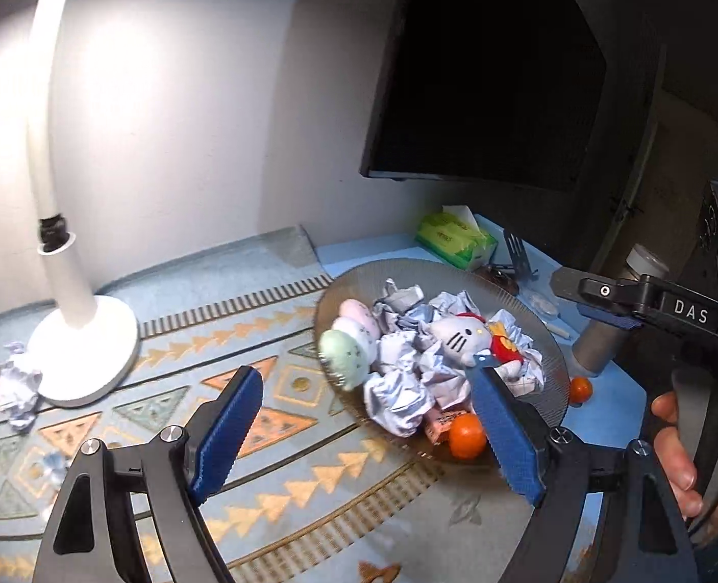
In the depth comparison of the spot at x=399, y=186 and the spot at x=274, y=446, the closer one is the spot at x=274, y=446.
In the depth comparison of the spot at x=344, y=456 and the spot at x=233, y=274, the closer one is the spot at x=344, y=456.
In the depth comparison of the spot at x=498, y=346 and the spot at x=352, y=255, the closer one is the spot at x=498, y=346.
The spot at x=195, y=60 sits 10in from the camera.
The spot at x=352, y=255 and the spot at x=195, y=60 are 15in apart.
From the spot at x=399, y=186 to the spot at x=233, y=274 it is 13in.
The spot at x=498, y=346 and the spot at x=274, y=446 sit about 9in from each other.
